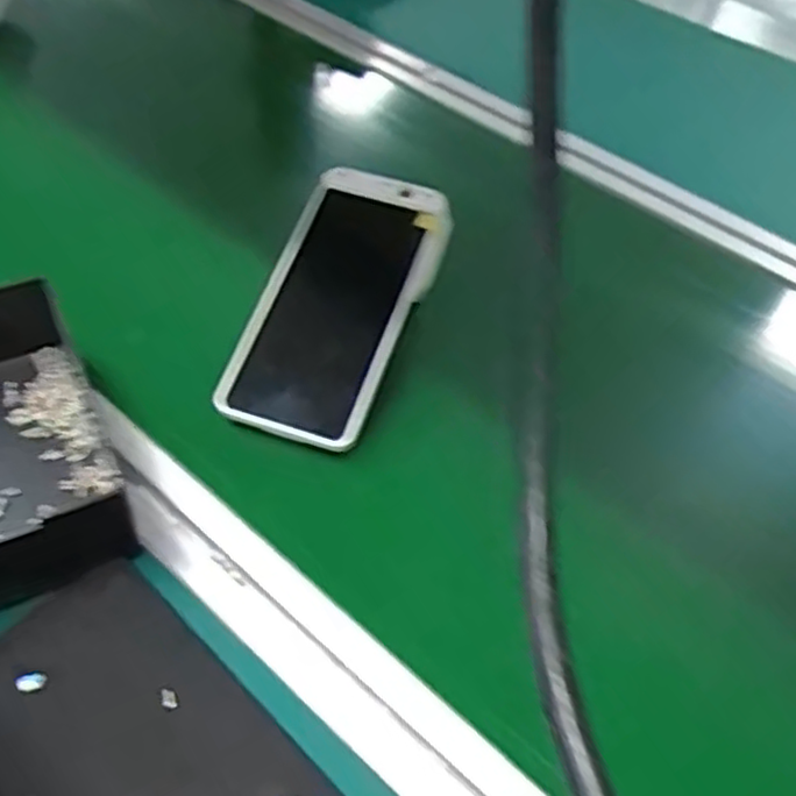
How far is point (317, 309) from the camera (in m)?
0.48
